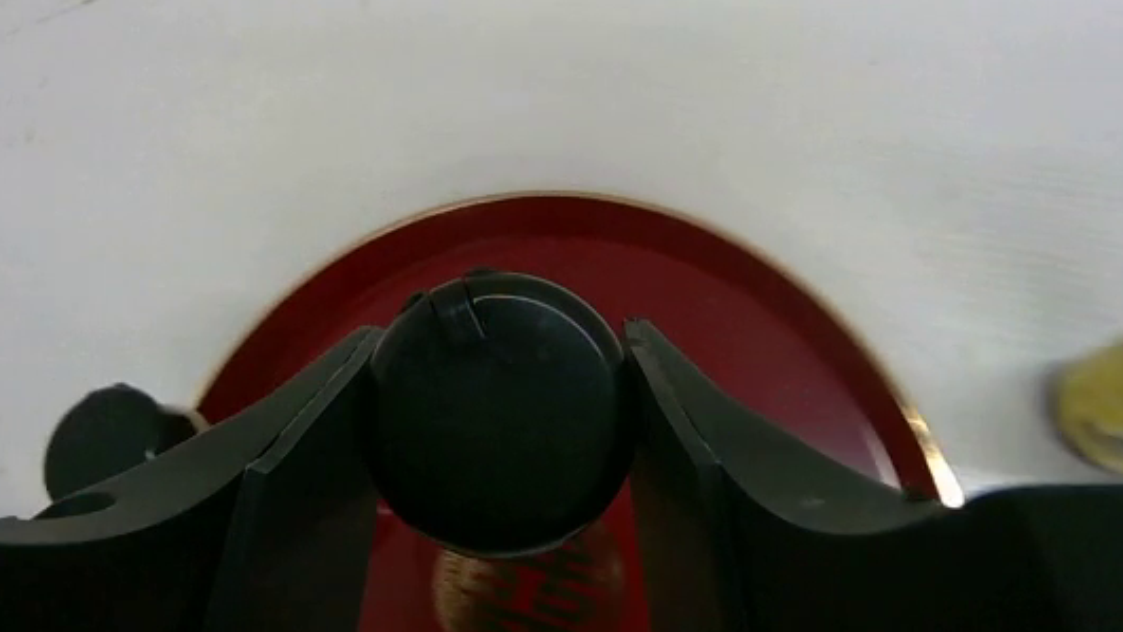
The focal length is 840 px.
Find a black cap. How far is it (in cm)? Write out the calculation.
Location: (498, 419)
Endpoints: (479, 555), (522, 275)
Apparent size = √((522 − 479)² + (555 − 275)²) = 283 px
True size ≈ 4.2 cm
Distance = focal length × true size / apparent size = 840 × 4.2 / 283 = 12.5 cm
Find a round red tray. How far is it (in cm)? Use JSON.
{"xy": [775, 349], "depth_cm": 32.5}
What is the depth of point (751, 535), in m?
0.062
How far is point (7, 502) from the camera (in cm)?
36.4
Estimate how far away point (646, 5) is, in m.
0.404
